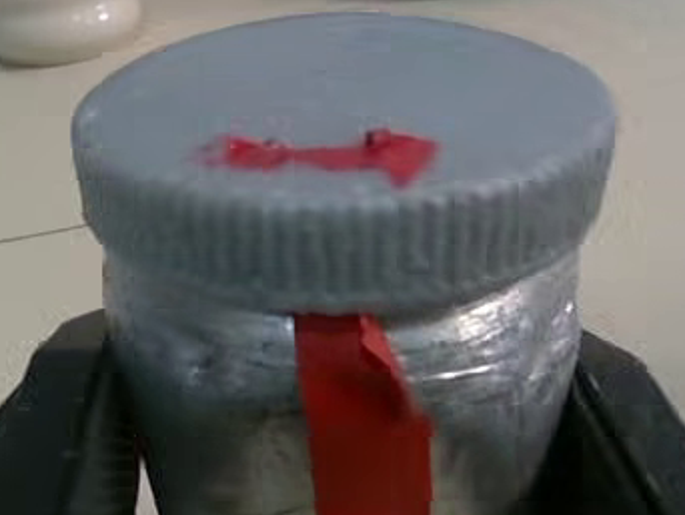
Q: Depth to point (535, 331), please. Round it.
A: 0.06 meters.
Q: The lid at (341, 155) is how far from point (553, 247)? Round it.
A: 0.02 meters or so.
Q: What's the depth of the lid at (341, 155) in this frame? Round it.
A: Maybe 0.06 meters.
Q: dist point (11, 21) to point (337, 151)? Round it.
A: I'd say 0.45 meters.
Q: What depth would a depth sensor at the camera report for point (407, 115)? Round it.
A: Its depth is about 0.07 meters.
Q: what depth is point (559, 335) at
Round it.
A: Around 0.07 meters.
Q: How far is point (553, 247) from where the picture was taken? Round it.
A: Maybe 0.06 meters.
